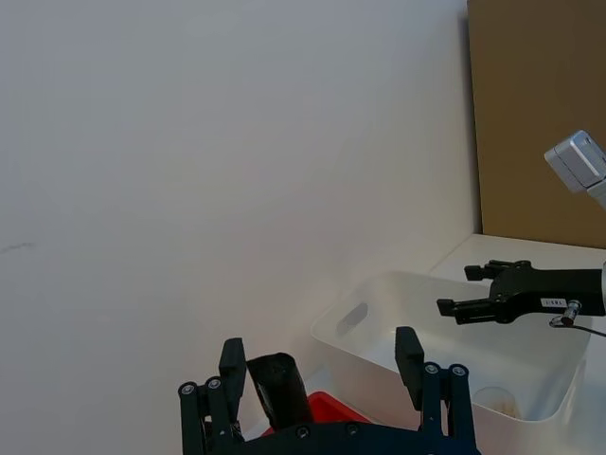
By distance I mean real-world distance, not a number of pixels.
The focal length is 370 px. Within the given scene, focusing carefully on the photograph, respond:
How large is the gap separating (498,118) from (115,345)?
0.81 metres

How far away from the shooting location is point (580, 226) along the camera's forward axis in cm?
75.9

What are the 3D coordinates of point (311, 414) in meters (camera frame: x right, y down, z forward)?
(0.007, 0.209, 0.403)

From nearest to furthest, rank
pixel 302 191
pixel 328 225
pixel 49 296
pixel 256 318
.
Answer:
pixel 49 296 < pixel 256 318 < pixel 302 191 < pixel 328 225

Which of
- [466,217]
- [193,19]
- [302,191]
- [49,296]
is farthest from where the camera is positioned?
[466,217]

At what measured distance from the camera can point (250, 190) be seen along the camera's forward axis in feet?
1.60

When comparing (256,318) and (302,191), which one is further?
(302,191)

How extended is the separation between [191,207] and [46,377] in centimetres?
21.9

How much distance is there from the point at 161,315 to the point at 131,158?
0.18m

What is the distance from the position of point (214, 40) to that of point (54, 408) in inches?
16.81

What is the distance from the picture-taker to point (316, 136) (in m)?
0.55

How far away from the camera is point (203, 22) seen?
0.43 m

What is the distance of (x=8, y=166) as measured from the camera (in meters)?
0.32

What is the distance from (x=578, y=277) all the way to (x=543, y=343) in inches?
7.34

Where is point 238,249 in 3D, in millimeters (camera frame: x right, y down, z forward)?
(-86, 36, 483)

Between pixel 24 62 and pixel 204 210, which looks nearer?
pixel 24 62

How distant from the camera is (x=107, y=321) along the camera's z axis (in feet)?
1.27

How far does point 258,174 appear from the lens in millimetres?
494

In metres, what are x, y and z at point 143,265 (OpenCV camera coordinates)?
(-0.176, 0.048, 0.406)

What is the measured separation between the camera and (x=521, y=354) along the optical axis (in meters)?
0.51

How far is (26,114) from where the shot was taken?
32.9 centimetres

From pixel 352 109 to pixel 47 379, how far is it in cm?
52.4

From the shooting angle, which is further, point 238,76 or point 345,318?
point 345,318
